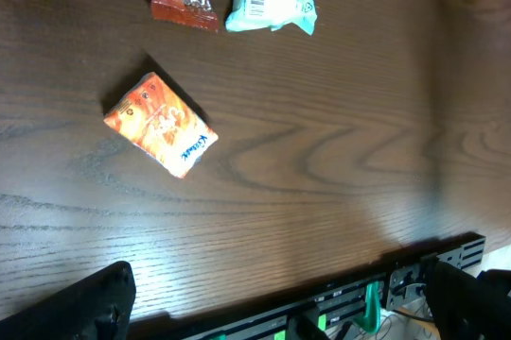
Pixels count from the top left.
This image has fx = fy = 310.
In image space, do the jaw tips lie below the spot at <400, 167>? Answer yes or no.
Yes

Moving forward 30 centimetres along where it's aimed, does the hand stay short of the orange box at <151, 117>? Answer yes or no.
No

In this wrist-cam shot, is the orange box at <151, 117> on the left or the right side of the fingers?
Left

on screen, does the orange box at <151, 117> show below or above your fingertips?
Above

